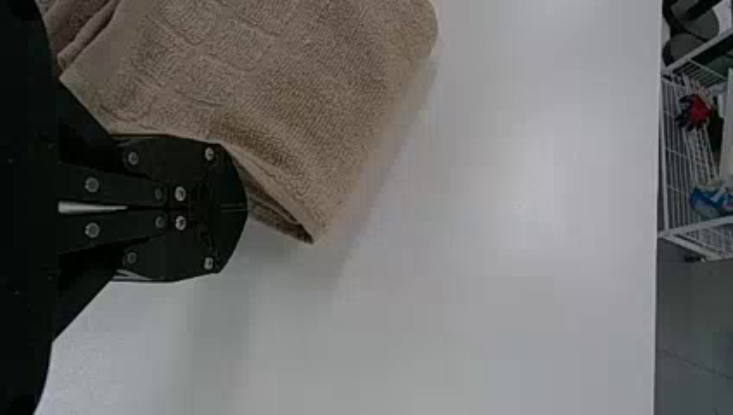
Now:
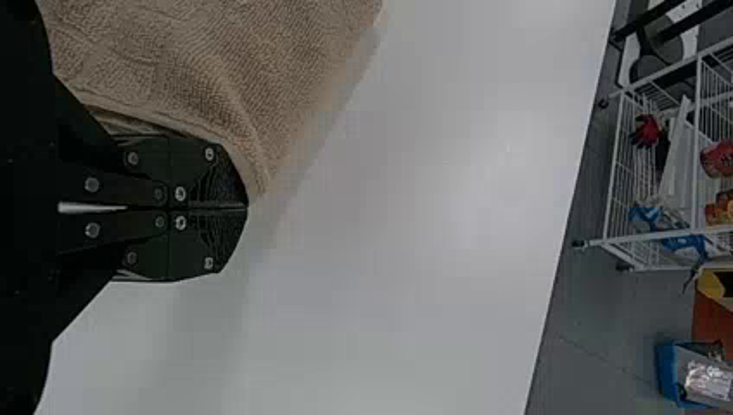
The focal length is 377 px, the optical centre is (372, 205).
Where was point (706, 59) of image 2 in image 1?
out of view
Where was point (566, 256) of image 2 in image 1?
hidden
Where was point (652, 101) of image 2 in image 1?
[694, 79]
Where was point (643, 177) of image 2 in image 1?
[699, 159]
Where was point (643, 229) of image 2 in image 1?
[711, 214]
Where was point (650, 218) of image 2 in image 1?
[717, 202]
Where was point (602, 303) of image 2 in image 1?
[676, 300]
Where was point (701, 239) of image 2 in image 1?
out of view
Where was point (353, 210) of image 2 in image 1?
[434, 235]
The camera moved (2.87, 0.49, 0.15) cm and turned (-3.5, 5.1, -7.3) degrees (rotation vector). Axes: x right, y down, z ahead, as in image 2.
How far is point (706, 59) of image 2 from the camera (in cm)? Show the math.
In image 1: out of view, so can't triangulate
Depth by eye ≈ 131.6 cm
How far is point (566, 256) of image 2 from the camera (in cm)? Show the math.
In image 1: hidden, so can't triangulate
Depth by eye ≈ 137.4 cm
